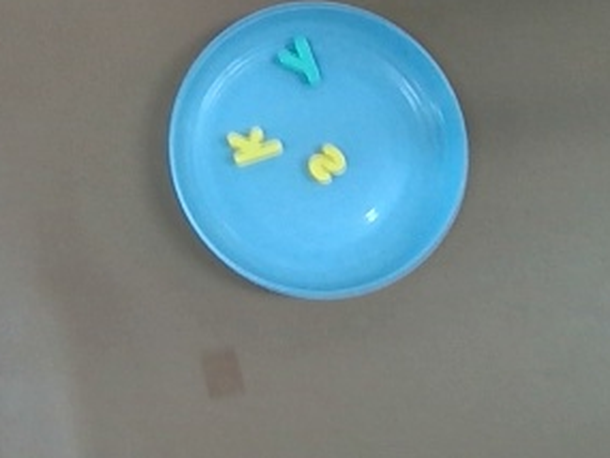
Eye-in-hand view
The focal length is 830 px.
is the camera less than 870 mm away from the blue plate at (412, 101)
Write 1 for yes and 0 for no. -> 1
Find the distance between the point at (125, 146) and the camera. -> 555 mm.
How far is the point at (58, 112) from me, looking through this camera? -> 550 mm.
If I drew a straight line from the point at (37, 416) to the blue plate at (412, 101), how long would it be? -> 327 mm.
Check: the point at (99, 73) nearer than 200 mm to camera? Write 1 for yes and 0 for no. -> 0
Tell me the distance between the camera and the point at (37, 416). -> 531 mm.
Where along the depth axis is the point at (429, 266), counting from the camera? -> 583 mm.
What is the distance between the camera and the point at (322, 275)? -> 558 mm.
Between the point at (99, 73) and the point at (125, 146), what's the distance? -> 55 mm.
